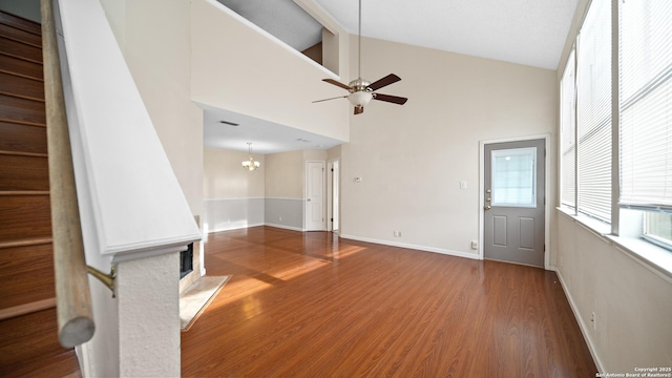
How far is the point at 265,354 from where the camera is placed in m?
1.92

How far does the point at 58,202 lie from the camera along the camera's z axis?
0.49m

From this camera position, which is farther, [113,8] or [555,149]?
[555,149]

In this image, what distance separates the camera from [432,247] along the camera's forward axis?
4.87 meters

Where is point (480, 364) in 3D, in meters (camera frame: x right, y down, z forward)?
(1.05, 1.28, 1.81)

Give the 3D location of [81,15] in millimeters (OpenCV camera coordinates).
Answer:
(-1074, -733, 1055)

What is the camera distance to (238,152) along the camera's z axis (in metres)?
7.58

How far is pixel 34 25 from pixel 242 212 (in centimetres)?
595

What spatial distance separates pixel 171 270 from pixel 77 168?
16.1 inches

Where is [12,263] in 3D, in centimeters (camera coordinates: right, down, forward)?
(-132, 30, 102)

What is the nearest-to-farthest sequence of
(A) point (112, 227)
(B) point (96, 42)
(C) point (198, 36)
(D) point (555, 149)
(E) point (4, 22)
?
(A) point (112, 227)
(B) point (96, 42)
(E) point (4, 22)
(C) point (198, 36)
(D) point (555, 149)

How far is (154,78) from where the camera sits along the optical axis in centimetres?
268

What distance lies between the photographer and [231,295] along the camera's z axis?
2.94 meters

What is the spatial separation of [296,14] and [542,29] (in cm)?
448

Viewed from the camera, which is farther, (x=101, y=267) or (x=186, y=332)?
(x=186, y=332)

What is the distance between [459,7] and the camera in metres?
3.25

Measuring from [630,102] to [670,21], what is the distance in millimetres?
470

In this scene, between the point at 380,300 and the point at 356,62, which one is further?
the point at 356,62

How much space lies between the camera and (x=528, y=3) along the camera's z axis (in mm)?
2658

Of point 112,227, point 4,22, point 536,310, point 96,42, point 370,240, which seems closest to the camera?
point 112,227

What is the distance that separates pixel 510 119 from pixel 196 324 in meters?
5.11

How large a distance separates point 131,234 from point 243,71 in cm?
367

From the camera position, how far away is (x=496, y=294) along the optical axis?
9.75ft
